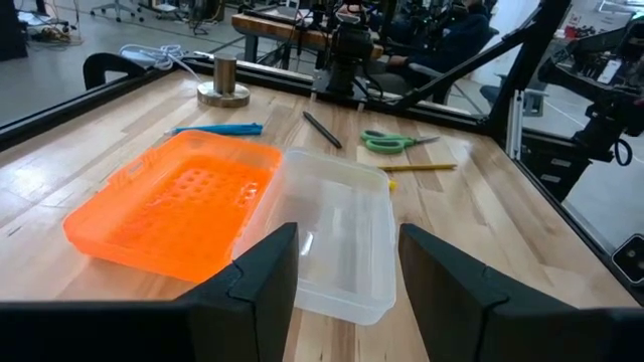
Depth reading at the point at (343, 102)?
72.2 centimetres
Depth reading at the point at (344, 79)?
71.2 centimetres
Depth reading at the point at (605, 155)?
72.1 centimetres
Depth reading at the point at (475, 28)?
156.6 centimetres
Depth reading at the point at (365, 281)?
30.4 centimetres
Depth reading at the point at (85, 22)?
418.2 centimetres
